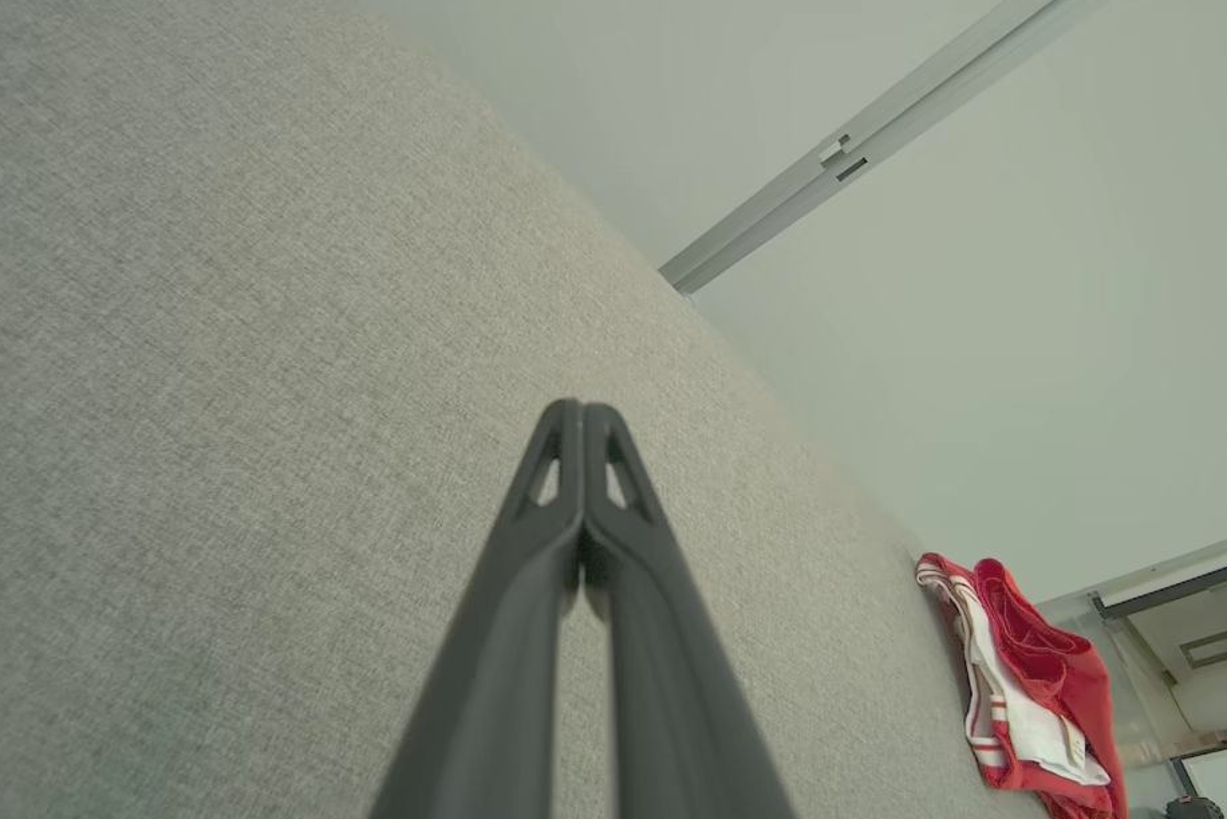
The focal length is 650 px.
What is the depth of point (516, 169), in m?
0.370
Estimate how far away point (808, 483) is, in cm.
44.0
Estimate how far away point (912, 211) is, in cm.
73.1
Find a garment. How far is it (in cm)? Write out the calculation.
Position in the image: (1040, 749)
Endpoints: (969, 708), (1102, 667)
Apparent size = sqrt((1102 - 969)^2 + (708 - 667)^2) = 139 px
Physical size ≈ 9.3 cm
Depth = focal length * physical size / apparent size = 650 * 9.3 / 139 = 43.5 cm
